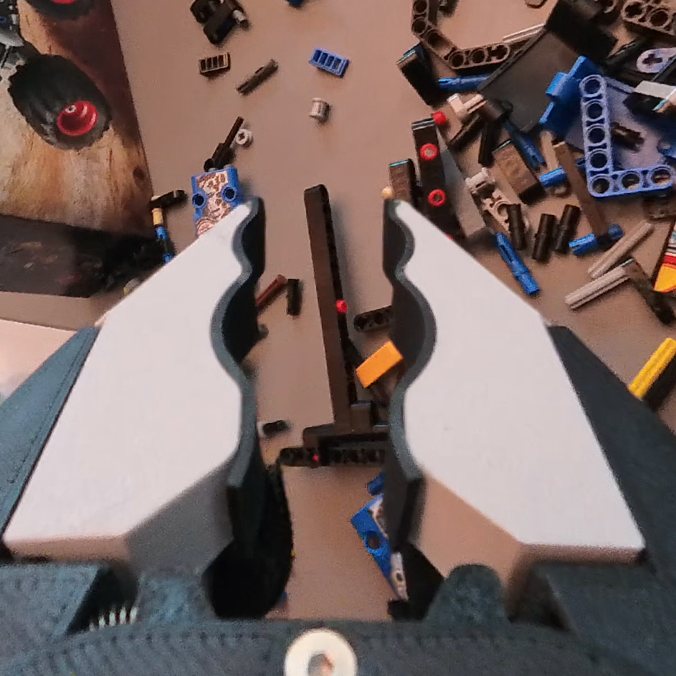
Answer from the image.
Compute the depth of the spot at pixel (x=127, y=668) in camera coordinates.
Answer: 0.053 metres
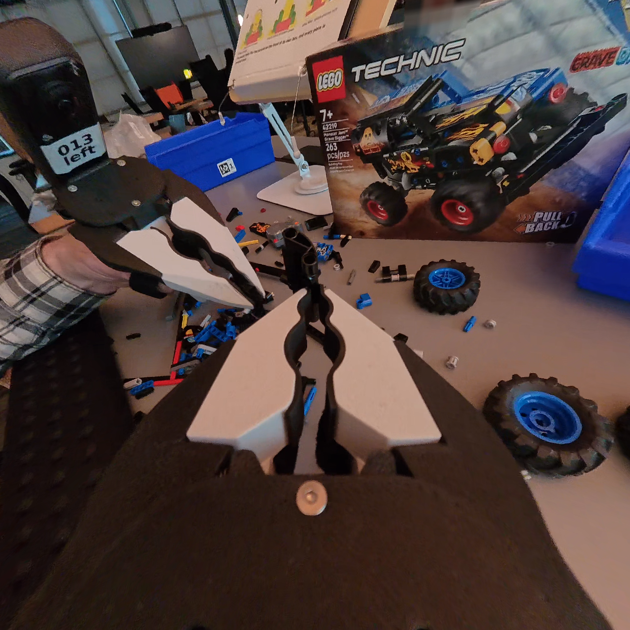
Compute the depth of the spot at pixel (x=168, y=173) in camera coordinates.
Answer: 0.217 metres
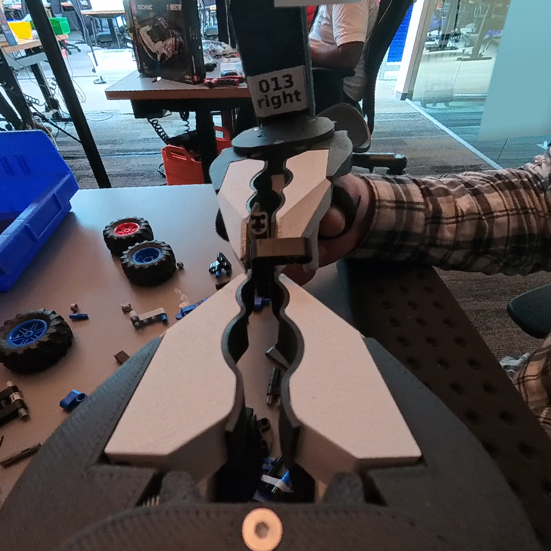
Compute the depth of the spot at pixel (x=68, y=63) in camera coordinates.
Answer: 4.961 metres
